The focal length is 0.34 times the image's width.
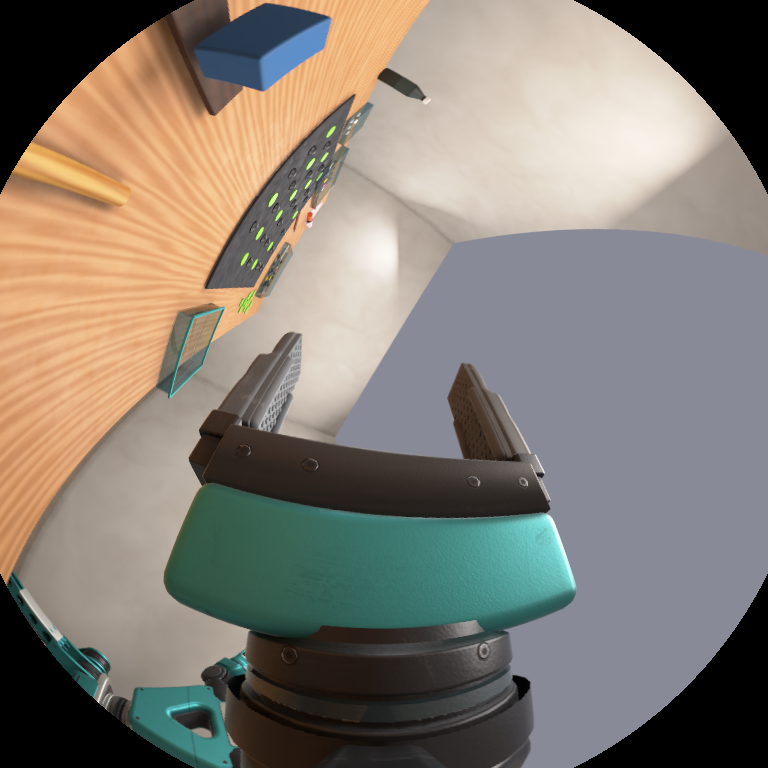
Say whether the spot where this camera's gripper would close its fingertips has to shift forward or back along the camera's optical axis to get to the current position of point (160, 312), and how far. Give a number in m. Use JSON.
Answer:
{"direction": "forward", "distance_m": 0.253}

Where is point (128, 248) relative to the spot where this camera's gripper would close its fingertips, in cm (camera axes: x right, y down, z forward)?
(-36.2, -18.4, 4.6)

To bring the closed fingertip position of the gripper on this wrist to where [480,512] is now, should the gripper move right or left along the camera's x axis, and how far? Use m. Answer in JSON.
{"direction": "right", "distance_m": 0.027}

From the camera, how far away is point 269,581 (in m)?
0.033

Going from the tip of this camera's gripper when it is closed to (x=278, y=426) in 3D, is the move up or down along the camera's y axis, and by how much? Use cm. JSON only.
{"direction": "down", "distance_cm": 2.9}

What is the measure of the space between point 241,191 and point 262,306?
8.198ft

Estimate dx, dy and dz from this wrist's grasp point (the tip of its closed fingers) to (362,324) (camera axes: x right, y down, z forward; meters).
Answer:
(-0.264, -0.729, 2.987)

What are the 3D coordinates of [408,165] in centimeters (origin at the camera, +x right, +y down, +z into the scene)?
(23.9, -213.4, 188.0)

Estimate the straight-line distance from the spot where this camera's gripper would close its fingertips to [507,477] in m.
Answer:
0.102

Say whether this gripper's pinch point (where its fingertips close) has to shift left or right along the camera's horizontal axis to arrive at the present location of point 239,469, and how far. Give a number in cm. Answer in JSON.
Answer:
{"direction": "left", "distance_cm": 3.2}

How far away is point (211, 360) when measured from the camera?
8.780 ft

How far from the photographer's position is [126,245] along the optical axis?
0.192 metres

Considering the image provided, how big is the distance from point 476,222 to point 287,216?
213.8cm

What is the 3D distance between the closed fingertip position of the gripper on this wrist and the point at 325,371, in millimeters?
3148

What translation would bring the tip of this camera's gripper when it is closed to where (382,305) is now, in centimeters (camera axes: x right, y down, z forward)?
(-1.6, -97.2, 297.5)

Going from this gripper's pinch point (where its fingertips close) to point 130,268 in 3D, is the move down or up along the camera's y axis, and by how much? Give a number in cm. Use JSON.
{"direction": "up", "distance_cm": 16.8}

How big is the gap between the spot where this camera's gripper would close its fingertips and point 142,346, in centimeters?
57.2

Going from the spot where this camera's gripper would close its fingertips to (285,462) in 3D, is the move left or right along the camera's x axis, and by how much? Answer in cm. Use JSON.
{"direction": "left", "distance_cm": 2.2}

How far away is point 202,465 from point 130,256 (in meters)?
0.416

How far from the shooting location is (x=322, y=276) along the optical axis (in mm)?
2774
